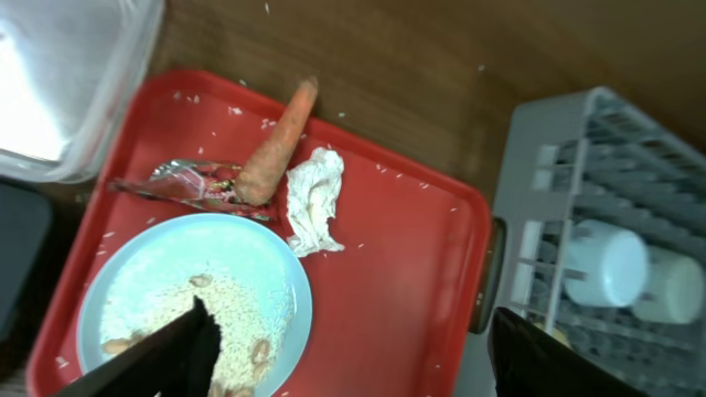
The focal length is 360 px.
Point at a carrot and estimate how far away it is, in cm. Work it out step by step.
Pixel: (266, 165)
Edges: (245, 202), (316, 80)
Apparent size = sqrt((316 - 245)**2 + (202 - 80)**2) = 141 px
Real size ~ 12.9 cm
Depth = focal length * real size / apparent size = 360 * 12.9 / 141 = 32.9 cm
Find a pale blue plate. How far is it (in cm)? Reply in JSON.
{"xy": [202, 237], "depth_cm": 31.3}
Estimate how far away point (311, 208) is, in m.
0.336
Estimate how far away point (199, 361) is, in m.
0.085
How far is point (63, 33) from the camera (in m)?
0.279
